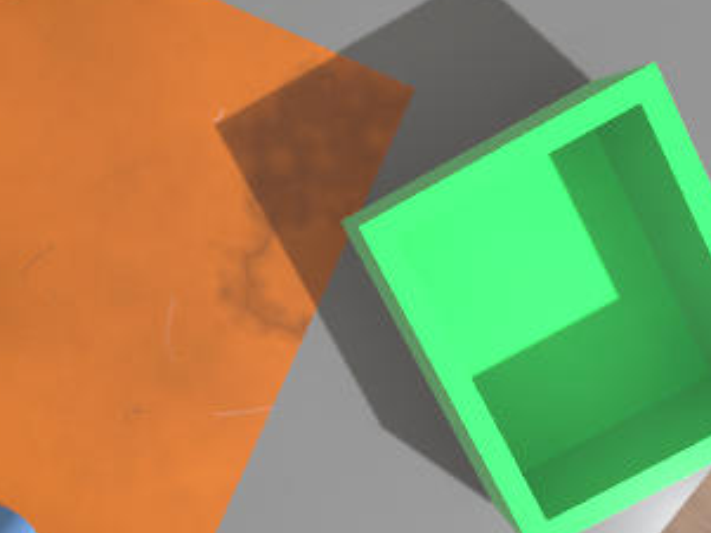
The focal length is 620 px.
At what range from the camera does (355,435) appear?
0.205 metres

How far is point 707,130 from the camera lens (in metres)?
0.214

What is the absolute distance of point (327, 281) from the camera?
19.6cm

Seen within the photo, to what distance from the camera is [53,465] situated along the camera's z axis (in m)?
0.186

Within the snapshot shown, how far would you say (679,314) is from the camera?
216mm

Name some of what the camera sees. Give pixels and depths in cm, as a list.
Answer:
- tray [582,307]: 21.0 cm

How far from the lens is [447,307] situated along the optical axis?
20.1 cm
